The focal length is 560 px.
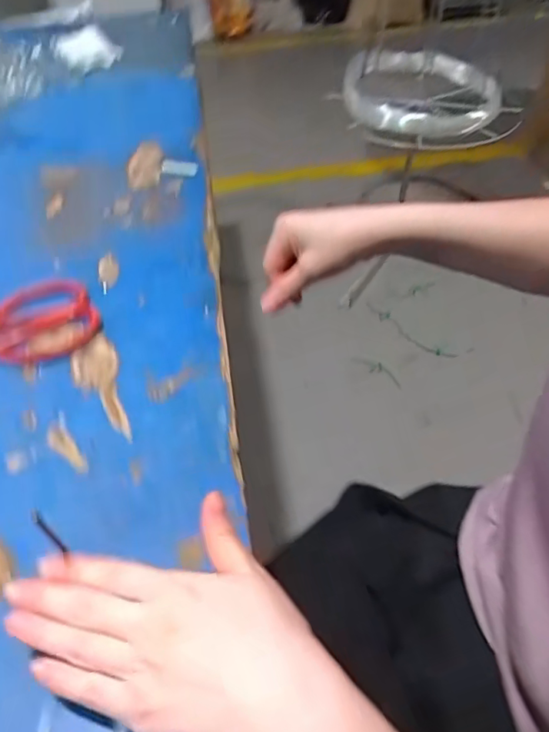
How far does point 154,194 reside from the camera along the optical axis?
24.95 inches

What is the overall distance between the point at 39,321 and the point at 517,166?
1987 millimetres

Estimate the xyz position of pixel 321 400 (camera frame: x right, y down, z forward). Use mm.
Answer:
(110, 81, 1320)

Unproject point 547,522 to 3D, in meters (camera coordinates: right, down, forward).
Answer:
(0.137, 0.079, 0.280)

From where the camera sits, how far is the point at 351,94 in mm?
1442

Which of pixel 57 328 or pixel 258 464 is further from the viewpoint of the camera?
pixel 258 464

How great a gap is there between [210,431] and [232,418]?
2.1 cm

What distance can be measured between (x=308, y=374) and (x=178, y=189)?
0.763m

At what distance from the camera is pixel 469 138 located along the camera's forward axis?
4.069ft

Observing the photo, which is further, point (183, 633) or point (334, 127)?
point (334, 127)

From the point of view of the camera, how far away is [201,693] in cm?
23.8

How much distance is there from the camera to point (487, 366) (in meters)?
1.340

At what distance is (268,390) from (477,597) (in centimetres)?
97.6

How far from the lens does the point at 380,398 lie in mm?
1323

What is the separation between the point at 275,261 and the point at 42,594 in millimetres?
304

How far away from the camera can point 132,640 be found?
0.865 feet

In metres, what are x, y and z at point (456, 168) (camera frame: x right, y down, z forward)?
(0.649, -0.704, 1.991)

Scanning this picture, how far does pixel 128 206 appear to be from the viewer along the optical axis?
1.977 feet

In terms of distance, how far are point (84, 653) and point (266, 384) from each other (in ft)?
3.498

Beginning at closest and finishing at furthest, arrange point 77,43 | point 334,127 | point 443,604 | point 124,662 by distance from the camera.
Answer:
1. point 124,662
2. point 443,604
3. point 77,43
4. point 334,127

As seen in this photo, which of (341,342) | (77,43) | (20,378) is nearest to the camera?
(20,378)

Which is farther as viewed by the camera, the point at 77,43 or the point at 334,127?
the point at 334,127

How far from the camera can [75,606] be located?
28.1 centimetres
